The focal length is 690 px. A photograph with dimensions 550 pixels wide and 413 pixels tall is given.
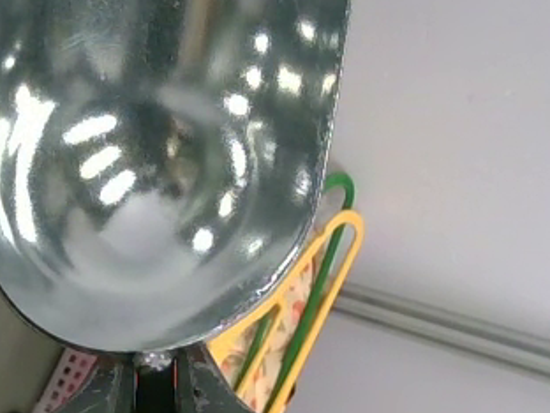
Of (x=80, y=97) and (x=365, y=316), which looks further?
(x=365, y=316)

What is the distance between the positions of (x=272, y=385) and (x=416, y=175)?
229mm

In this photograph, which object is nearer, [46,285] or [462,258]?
[46,285]

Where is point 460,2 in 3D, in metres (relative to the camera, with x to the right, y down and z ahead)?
(0.129, -0.142, 0.518)

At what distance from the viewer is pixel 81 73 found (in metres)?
0.11

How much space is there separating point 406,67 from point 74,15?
0.49 meters

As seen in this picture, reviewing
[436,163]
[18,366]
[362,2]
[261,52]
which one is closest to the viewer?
[261,52]

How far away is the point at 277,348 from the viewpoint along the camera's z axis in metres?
0.61

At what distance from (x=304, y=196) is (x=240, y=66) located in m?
0.02

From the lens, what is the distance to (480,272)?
0.69 m

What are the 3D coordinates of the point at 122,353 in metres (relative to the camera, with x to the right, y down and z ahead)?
(-0.026, 0.025, 0.115)

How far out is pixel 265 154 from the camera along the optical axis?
119mm

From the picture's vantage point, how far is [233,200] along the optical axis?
0.12m

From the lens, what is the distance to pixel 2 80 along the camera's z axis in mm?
105

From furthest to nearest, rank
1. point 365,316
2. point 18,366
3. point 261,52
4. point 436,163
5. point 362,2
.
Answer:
point 365,316 > point 436,163 > point 362,2 > point 18,366 > point 261,52

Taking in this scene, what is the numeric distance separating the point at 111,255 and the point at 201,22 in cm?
4.1

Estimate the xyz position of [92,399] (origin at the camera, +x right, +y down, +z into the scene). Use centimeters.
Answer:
(-2.7, 2.9, 10.0)

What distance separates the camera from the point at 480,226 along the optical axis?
65.4cm

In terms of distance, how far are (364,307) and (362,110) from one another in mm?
251

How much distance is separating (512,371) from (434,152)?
0.26 meters

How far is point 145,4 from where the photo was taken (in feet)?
0.36

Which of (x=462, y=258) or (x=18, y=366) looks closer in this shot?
(x=18, y=366)

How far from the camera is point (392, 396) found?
0.72 m
